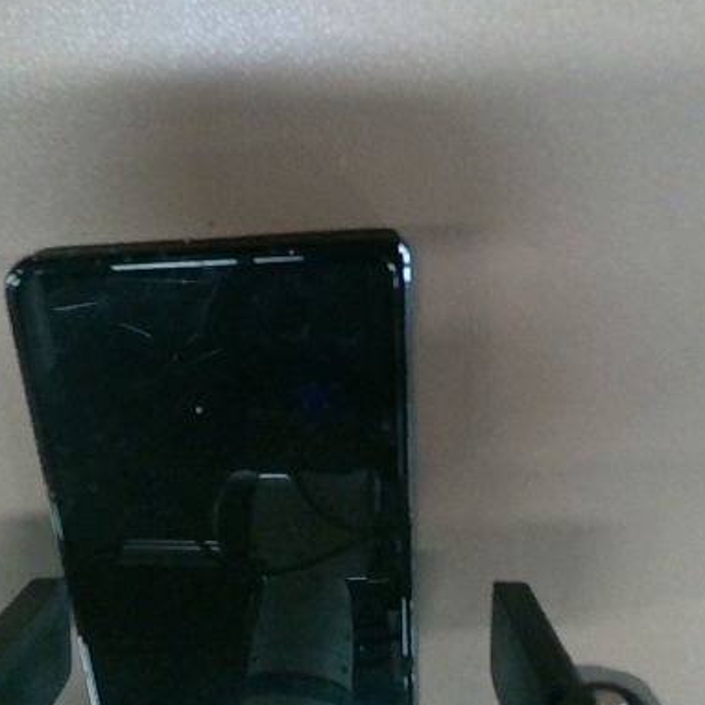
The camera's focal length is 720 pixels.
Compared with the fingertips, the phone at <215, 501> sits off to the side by 12 millimetres to the left.
